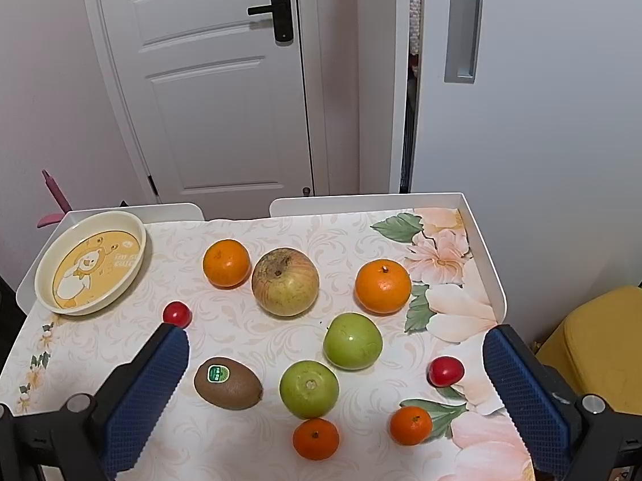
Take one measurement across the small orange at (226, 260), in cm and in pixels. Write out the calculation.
True size ≈ 5.7 cm
Edges: (226, 239), (226, 287)
Apparent size = 287 - 239 = 48 px
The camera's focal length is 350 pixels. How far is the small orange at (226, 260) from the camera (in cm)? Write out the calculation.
Depth = focal length × true size / apparent size = 350 × 5.7 / 48 = 41.6 cm
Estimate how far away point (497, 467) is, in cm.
23.3
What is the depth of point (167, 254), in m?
0.453
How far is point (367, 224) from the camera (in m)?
0.479
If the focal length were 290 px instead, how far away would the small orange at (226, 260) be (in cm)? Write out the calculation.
Depth = focal length × true size / apparent size = 290 × 5.7 / 48 = 34.4 cm
